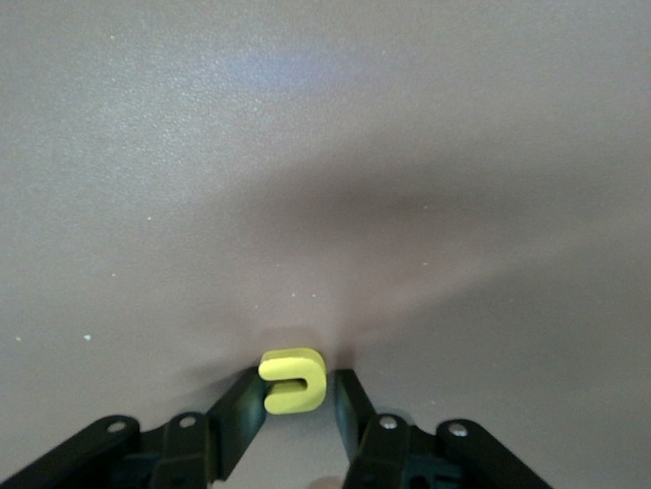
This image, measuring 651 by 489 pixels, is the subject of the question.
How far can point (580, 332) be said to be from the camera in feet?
0.49

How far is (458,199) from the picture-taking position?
138mm

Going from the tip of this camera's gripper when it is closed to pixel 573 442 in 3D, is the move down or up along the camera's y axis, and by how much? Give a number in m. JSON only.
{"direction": "down", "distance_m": 0.021}

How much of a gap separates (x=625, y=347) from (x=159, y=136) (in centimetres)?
18.9

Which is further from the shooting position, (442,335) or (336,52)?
(442,335)

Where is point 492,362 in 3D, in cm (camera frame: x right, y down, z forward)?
(6.4, 4.5, 15.2)

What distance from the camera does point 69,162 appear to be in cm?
13.4

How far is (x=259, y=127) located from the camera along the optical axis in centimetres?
13.2

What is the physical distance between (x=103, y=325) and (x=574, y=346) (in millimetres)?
180

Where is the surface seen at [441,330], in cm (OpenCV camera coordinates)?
(4.3, 3.2, 14.9)

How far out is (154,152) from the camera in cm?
13.3

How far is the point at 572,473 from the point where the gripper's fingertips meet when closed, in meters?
0.12

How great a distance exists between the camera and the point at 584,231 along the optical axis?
0.461ft

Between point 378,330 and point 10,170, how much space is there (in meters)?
0.14

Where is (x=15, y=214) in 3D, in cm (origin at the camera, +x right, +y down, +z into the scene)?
(-11.0, -1.1, 13.7)

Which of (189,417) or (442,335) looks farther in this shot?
(442,335)

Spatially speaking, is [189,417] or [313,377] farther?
[313,377]

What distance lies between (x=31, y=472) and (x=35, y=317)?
0.230ft

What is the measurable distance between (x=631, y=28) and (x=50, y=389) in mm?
243

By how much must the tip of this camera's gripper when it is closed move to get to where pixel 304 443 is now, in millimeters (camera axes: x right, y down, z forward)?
(1, 21, -4)

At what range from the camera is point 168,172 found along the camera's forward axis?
0.443ft

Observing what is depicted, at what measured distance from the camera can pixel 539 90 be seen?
13.0 centimetres

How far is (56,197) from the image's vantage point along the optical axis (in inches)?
5.37

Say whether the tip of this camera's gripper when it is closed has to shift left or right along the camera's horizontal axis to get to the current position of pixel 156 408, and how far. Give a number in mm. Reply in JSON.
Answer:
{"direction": "left", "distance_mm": 58}

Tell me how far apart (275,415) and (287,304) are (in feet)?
0.16
